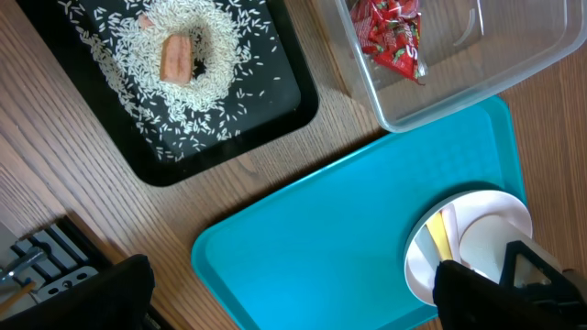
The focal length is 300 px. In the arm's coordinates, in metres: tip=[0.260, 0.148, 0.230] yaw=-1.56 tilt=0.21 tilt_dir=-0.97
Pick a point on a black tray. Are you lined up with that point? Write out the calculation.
Black tray: pixel (273, 120)
Spot straight below the gripper: (255, 123)
Gap right in the image ≈ 0.019 m
Gap up in the image ≈ 0.004 m
Image right, in the arm's axes = (cos(yaw), sin(yaw)) = (cos(-1.56), sin(-1.56)) = (0.011, -1.000)
Image up, in the arm's axes = (-sin(yaw), cos(yaw)) = (1.000, 0.011)
Move = gap right × image right + gap up × image up = 0.019 × (0.011, -1.000) + 0.004 × (1.000, 0.011) = (0.004, -0.019) m
New position = tip + move = (0.260, 0.148) + (0.004, -0.019) = (0.264, 0.129) m
Distance to move = √(0.004² + (-0.019)²) = 0.019 m
Lined up (within 0.02 m)? 0.019 < 0.02, so yes
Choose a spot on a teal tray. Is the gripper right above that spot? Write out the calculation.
Teal tray: pixel (298, 261)
Spot straight below the gripper: (255, 123)
Gap right in the image ≈ 0.049 m
Gap up in the image ≈ -0.181 m
Image right, in the arm's axes = (cos(yaw), sin(yaw)) = (cos(-1.56), sin(-1.56)) = (0.011, -1.000)
Image up, in the arm's axes = (-sin(yaw), cos(yaw)) = (1.000, 0.011)
Move = gap right × image right + gap up × image up = 0.049 × (0.011, -1.000) + (-0.181) × (1.000, 0.011) = (-0.180, -0.051) m
New position = tip + move = (0.260, 0.148) + (-0.180, -0.051) = (0.080, 0.097) m
Distance to move = √((-0.180)² + (-0.051)²) = 0.187 m
Lined up (within 0.02 m)? 0.187 ≥ 0.02, so no
